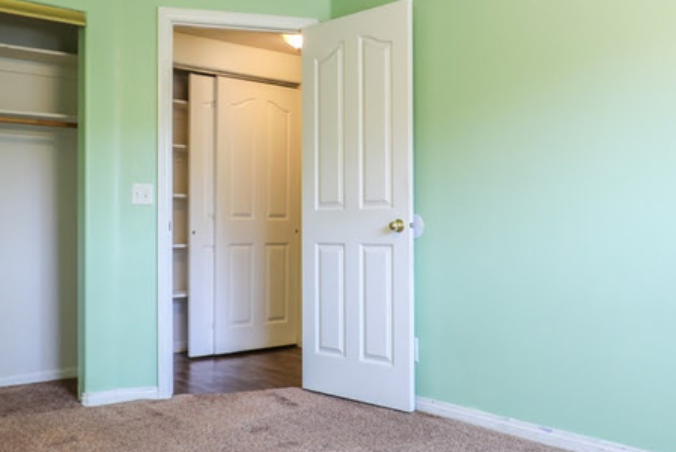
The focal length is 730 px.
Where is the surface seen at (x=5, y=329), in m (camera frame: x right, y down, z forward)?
(-2.02, 0.62, 4.39)

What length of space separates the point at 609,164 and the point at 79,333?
2834mm

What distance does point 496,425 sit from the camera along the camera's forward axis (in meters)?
3.40

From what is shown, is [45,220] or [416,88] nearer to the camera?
[416,88]

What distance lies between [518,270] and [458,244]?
14.2 inches

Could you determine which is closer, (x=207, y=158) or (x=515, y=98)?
(x=515, y=98)

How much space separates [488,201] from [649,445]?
122 centimetres

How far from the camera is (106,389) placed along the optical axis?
3904mm

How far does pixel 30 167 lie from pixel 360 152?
6.89ft

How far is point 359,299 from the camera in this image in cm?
392

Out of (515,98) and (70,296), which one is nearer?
(515,98)

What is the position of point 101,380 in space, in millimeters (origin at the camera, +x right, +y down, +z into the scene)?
(-1270, 823, 3894)

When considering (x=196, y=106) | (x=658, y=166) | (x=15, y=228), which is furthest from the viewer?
(x=196, y=106)

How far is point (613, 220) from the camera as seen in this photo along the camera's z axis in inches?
117

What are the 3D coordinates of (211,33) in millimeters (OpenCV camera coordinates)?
(-896, -1361, 5072)

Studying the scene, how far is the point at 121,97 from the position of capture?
156 inches

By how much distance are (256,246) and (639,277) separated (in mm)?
3212

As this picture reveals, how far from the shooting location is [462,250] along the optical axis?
3554 mm

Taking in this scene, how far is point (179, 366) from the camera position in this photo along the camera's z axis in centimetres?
498

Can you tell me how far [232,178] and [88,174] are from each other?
5.42 feet

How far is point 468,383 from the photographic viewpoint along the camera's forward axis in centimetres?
354

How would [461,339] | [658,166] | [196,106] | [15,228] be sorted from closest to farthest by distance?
[658,166], [461,339], [15,228], [196,106]

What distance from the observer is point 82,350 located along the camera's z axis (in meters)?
3.87
